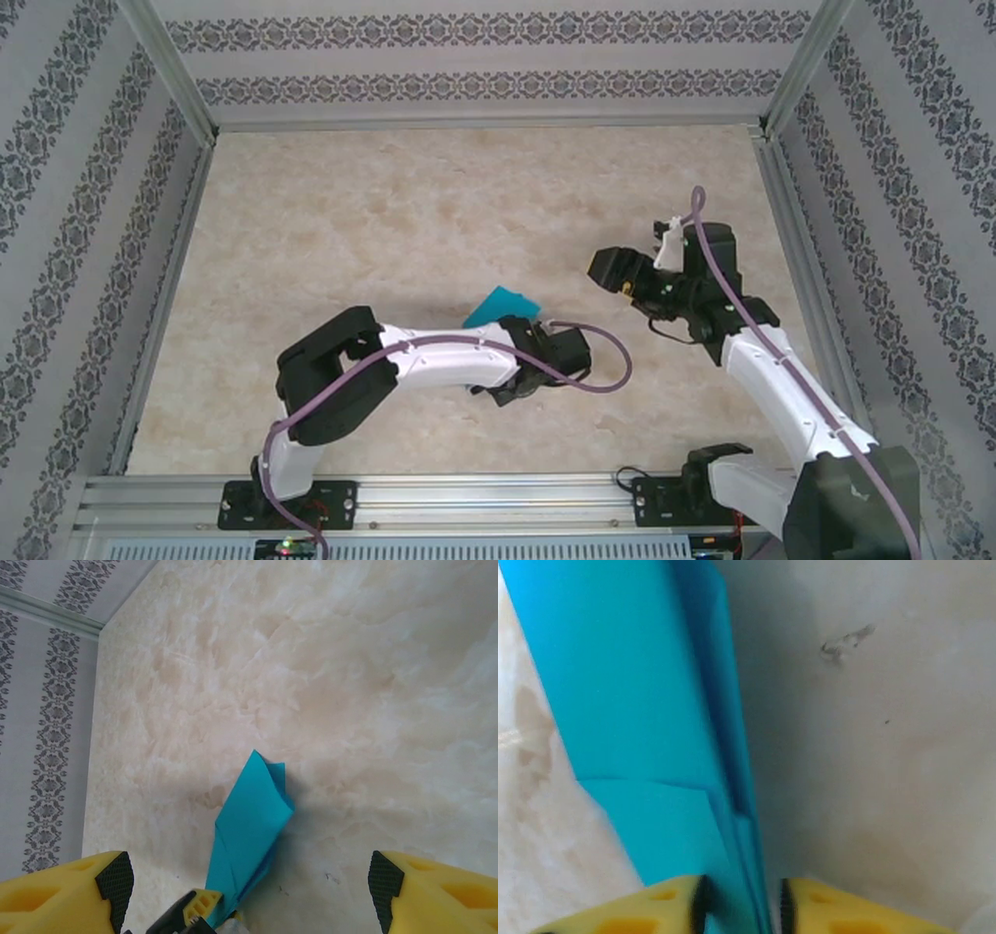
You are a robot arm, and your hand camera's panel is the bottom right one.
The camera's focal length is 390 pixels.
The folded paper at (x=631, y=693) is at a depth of 4.3 in.
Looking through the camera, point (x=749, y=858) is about 3.3 in away.
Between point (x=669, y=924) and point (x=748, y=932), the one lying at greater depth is point (x=748, y=932).
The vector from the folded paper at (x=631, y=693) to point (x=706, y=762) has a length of 1.3 in.
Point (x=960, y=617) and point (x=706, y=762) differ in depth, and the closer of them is point (x=960, y=617).
